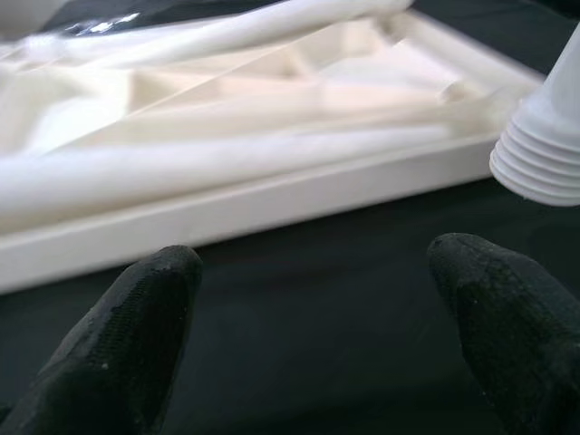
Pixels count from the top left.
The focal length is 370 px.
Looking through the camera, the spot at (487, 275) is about 7.4 cm away.
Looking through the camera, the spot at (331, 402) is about 14.9 cm away.
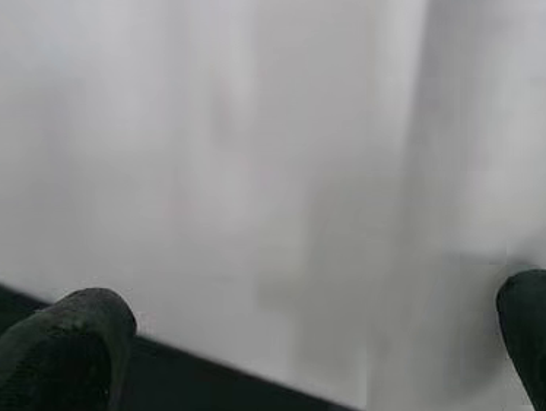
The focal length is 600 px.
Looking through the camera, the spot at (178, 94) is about 42.6 cm away.
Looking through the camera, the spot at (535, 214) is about 9.9 cm away.
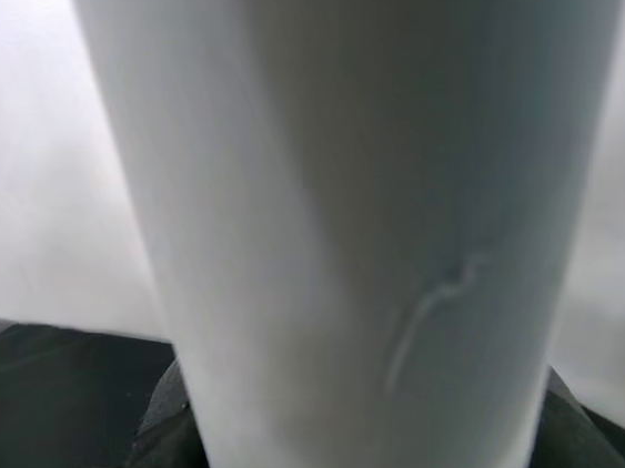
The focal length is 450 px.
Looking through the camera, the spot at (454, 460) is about 6.0 cm away.
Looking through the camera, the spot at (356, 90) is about 5.2 cm away.
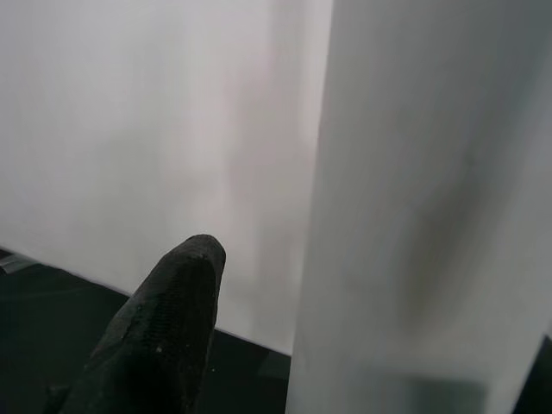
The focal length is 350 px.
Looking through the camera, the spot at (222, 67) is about 32.0 cm away.
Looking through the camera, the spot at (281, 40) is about 28.9 cm away.
